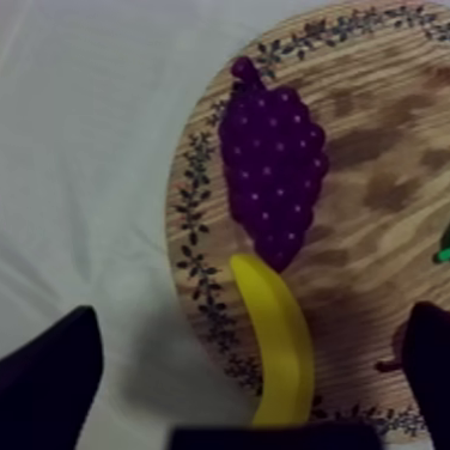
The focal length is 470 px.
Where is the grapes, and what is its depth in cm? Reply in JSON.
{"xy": [274, 162], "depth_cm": 28.0}
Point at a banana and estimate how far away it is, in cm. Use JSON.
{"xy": [274, 342], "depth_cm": 28.4}
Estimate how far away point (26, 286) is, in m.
0.378
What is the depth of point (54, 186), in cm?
37.5
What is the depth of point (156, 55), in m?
0.361
